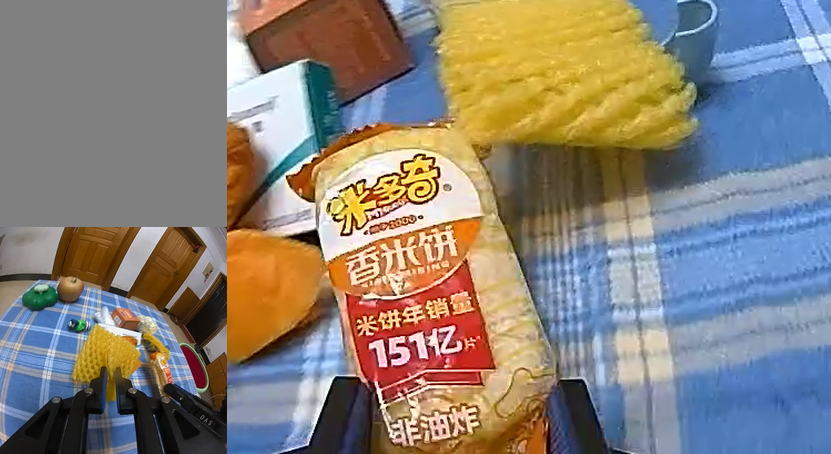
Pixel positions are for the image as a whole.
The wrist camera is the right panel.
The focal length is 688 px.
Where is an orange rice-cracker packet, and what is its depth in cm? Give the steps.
Pixel: (435, 294)
Endpoints: (353, 366), (546, 337)
Span in the image = √((546 - 353)² + (366 - 337)²) = 195 px
Physical span ≈ 3.6 cm
Distance = focal length × physical span / span in the image = 688 × 3.6 / 195 = 12.7 cm
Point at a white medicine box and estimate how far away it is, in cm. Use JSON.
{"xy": [285, 110], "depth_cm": 18.9}
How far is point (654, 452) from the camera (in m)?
0.130
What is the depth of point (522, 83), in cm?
15.9
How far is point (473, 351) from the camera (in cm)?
12.1
